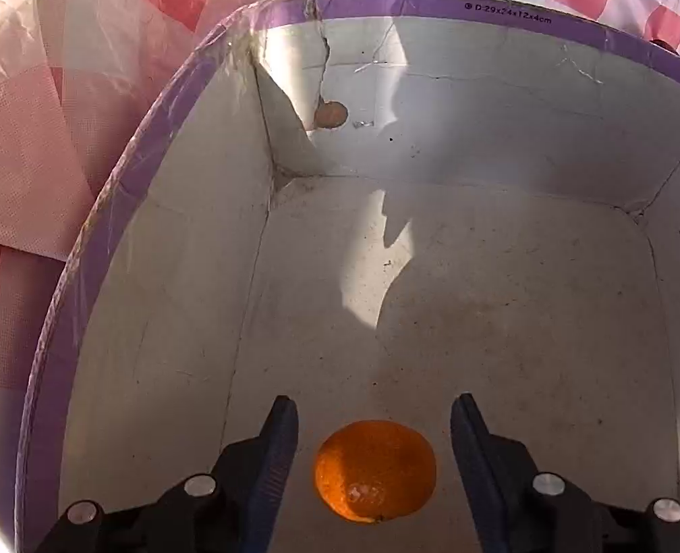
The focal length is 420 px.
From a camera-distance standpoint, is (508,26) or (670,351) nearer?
(508,26)

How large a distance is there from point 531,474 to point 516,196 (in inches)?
7.71

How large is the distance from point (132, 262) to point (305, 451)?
0.12 m

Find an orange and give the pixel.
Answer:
[376, 470]

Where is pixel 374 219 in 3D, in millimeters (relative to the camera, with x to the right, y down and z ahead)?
(19, -33, 235)

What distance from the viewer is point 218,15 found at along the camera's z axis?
216 millimetres

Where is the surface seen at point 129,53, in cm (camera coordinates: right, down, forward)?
(-9.1, -9.6, 14.3)

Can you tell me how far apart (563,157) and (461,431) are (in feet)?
0.60

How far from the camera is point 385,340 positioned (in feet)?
0.66

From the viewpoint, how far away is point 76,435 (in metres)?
0.09

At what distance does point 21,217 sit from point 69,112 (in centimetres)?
3.9

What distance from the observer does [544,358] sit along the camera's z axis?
189 mm

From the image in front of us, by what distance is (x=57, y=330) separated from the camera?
0.09 meters

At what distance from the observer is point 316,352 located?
202 mm

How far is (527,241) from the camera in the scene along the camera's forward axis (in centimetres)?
22.1

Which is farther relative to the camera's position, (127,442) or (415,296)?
(415,296)

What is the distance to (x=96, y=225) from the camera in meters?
0.10
